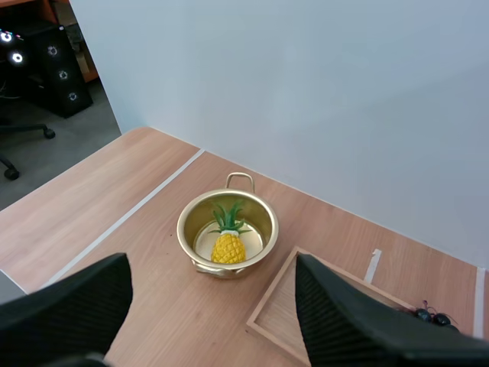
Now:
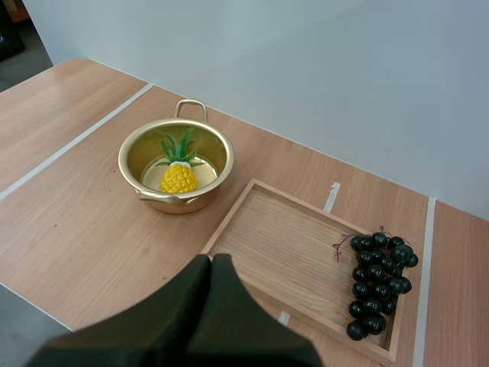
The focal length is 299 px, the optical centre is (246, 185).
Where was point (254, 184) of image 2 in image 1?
[297, 252]
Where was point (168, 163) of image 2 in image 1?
[219, 231]
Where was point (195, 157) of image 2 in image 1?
[243, 224]
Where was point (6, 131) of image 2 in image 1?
[84, 196]
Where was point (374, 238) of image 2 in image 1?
[417, 314]
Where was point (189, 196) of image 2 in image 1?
[238, 267]
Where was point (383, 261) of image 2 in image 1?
hidden
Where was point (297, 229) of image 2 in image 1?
hidden
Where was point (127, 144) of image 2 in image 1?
[184, 214]
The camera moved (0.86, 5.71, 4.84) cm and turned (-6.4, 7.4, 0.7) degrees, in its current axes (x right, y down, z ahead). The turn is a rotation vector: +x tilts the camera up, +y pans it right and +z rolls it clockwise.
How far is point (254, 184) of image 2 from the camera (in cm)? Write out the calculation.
Match in image 1: (297, 252)
Lens distortion: small
Corrected for the turn = (297, 252) rotated by (6.4, -7.4, -0.7) degrees = (258, 217)
Parallax in y = 217 - 184 = 33 px
Pixels from centre = 217 - 185 = 32 px
Depth = (focal length × move down - pixels from centre × move ahead) / parallax = (299 × 5.71 - 32 × 4.84) / 33 = (1707.29 - 154.88) / 33 = 1552.41 / 33 = 47.0 cm
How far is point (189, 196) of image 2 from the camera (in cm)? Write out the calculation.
Match in image 1: (238, 267)
Lens distortion: small
Corrected for the turn = (238, 267) rotated by (6.4, -7.4, -0.7) degrees = (200, 233)
Parallax in y = 233 - 196 = 37 px
Pixels from centre = 233 - 185 = 48 px
Depth = (focal length × move down - pixels from centre × move ahead) / parallax = (299 × 5.71 - 48 × 4.84) / 37 = (1707.29 - 232.32) / 37 = 1474.97 / 37 = 39.9 cm
